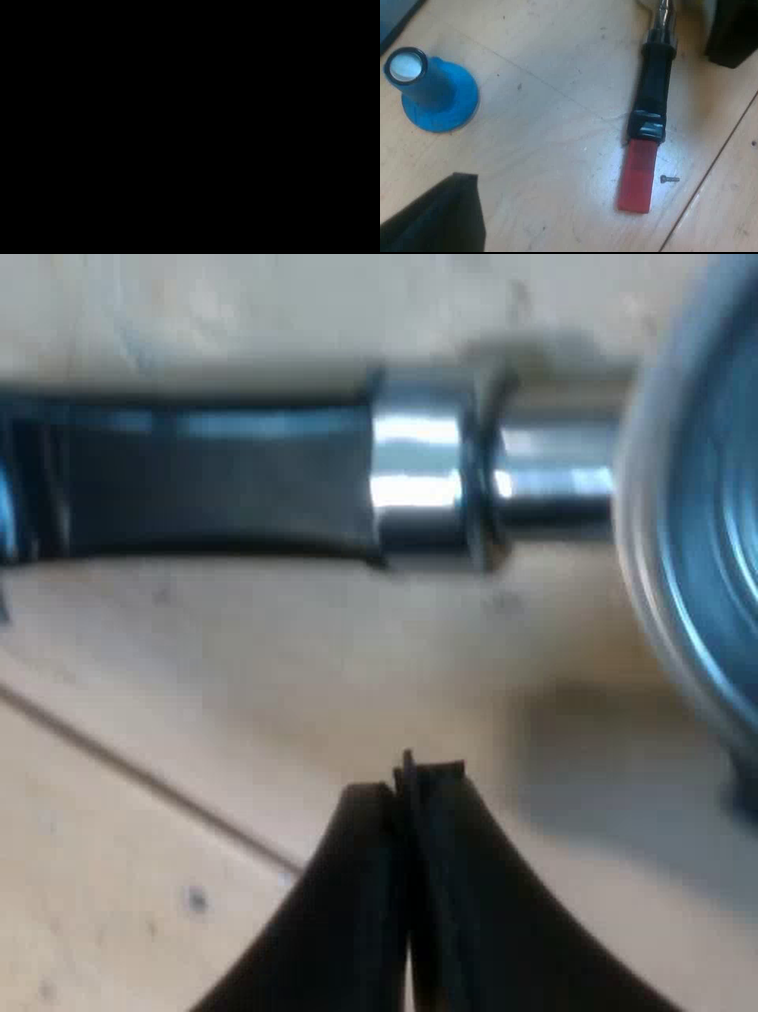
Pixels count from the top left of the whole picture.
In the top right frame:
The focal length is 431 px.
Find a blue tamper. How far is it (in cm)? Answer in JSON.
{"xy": [435, 93], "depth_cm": 27.0}
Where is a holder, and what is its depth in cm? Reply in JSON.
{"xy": [655, 72], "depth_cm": 30.7}
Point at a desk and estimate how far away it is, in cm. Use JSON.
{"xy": [544, 40], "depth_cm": 33.0}
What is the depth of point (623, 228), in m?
0.298
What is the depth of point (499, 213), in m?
0.297
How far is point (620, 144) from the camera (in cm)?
31.4
